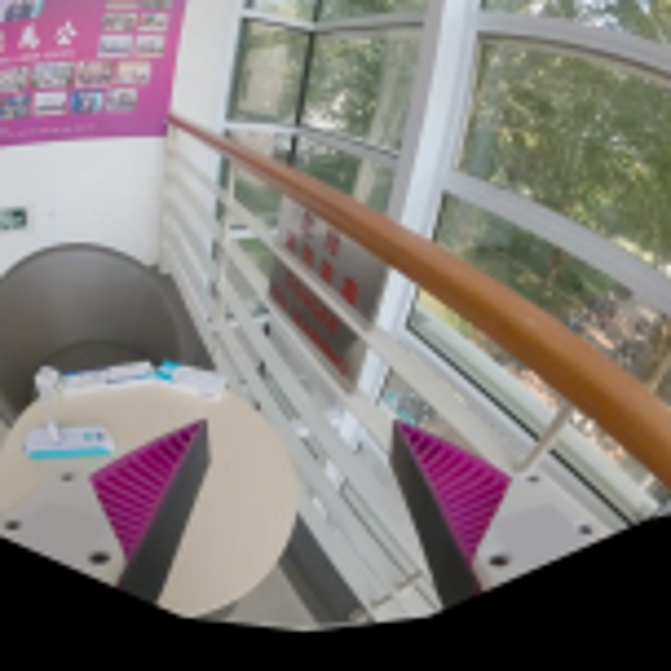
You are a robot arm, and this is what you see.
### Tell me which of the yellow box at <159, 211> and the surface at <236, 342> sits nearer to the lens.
yellow box not visible

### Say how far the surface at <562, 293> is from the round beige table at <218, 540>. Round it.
1.4 m

